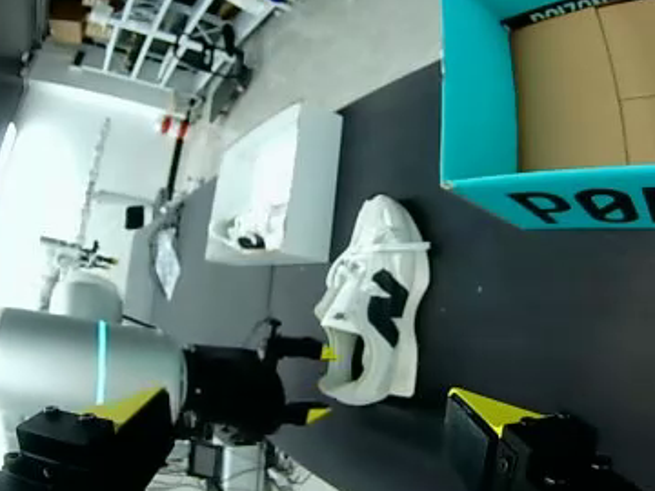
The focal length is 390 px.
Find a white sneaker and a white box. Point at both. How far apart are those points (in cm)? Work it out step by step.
White sneaker: pixel (377, 280), depth: about 47.9 cm
White box: pixel (261, 168), depth: about 97.4 cm
Offset across the image: about 33.8 cm
Depth offset = 97.4 - 47.9 = 49.5 cm
Total distance = sqrt(offset across the image^2 + depth offset^2) = sqrt(33.8^2 + 49.5^2) = 59.9 cm
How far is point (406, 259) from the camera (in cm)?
47.5
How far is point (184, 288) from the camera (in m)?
1.40
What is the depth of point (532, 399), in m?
0.35
